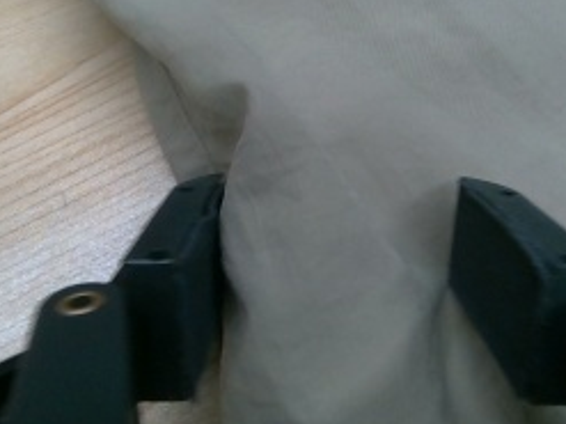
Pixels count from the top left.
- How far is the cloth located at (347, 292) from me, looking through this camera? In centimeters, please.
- ~9.1 cm.
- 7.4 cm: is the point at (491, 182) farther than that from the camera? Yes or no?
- Yes.
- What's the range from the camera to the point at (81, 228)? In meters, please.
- ~0.114 m.
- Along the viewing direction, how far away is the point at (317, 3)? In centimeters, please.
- ~12.7 cm.
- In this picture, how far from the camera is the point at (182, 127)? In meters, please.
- ~0.107 m.
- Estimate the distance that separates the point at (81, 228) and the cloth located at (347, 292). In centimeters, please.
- ~6.3 cm.
